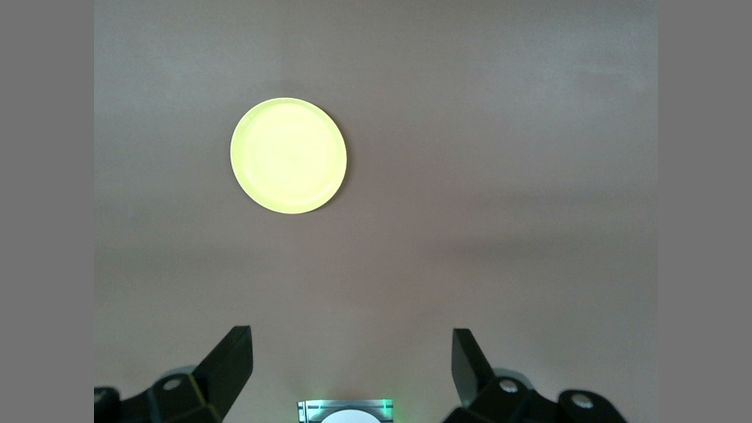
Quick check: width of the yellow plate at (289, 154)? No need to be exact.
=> 19cm.
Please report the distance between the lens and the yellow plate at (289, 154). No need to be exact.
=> 56cm.
